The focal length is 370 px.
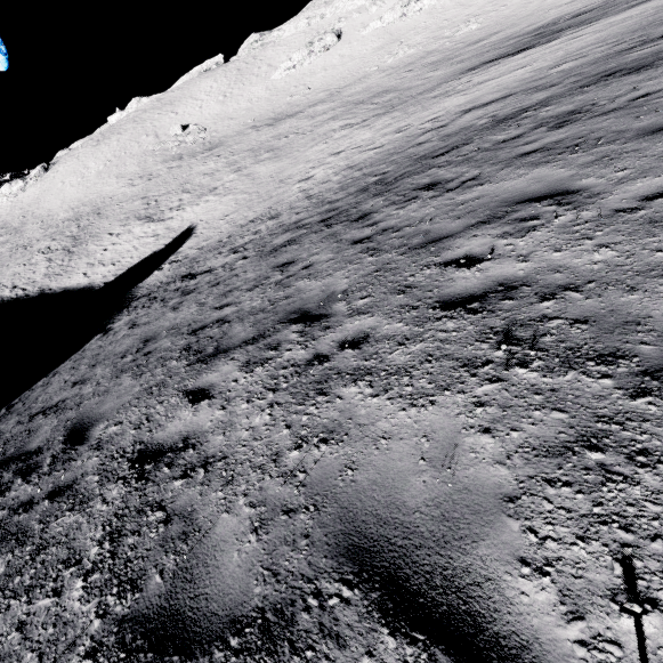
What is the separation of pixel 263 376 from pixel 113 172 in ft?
217

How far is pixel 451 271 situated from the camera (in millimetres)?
5034

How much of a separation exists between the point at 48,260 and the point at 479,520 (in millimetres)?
45394

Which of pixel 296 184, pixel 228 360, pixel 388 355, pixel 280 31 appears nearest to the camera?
pixel 388 355

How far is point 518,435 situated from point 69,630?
11.9ft

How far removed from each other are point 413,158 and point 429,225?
25.2 feet

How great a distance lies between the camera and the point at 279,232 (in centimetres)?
1447

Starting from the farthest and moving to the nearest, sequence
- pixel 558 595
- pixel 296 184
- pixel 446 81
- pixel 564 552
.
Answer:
pixel 446 81, pixel 296 184, pixel 564 552, pixel 558 595

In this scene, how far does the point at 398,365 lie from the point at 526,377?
117 centimetres

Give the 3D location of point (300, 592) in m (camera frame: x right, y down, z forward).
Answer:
(-0.20, 1.62, 2.32)

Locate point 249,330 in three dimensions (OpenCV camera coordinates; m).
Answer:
(-1.47, -0.03, 6.44)

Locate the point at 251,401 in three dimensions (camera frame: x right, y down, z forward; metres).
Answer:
(-0.97, 0.83, 4.41)

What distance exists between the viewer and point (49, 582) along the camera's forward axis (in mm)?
3263

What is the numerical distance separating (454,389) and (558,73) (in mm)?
16180

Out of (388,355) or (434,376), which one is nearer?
(434,376)

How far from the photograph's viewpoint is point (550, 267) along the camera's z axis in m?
4.24

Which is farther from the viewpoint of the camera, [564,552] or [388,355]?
[388,355]

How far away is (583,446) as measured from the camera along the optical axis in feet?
7.83

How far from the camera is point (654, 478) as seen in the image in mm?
2103

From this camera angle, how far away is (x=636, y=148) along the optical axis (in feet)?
19.0

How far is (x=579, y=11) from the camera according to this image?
94.1ft

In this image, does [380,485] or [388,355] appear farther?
[388,355]

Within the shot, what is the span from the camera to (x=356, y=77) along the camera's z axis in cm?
4836
